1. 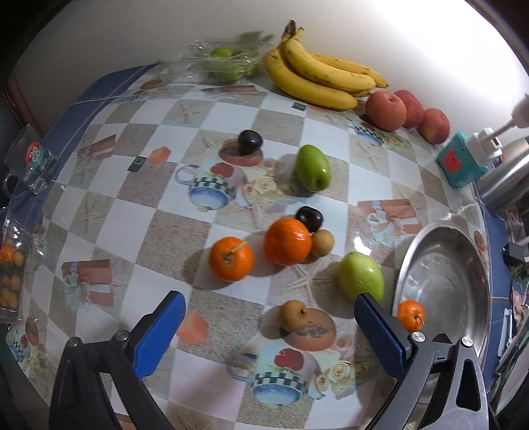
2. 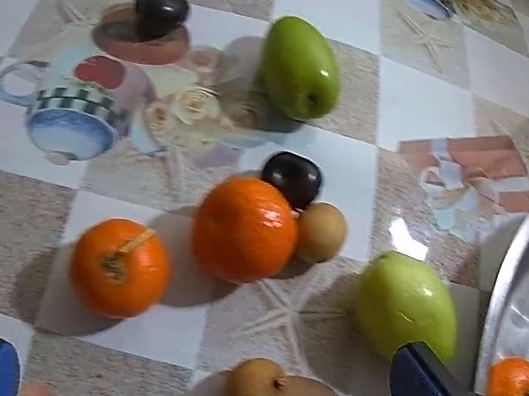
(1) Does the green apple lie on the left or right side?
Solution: Right
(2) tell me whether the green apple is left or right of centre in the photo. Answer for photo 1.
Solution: Right
